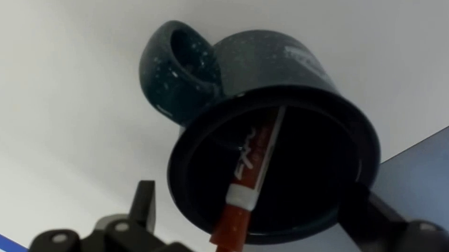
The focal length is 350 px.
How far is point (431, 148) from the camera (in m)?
0.275
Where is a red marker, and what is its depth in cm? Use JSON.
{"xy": [249, 176], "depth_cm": 19.6}
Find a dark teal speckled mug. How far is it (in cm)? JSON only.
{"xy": [268, 64], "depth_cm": 17.4}
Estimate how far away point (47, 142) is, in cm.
28.7
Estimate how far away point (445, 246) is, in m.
0.107
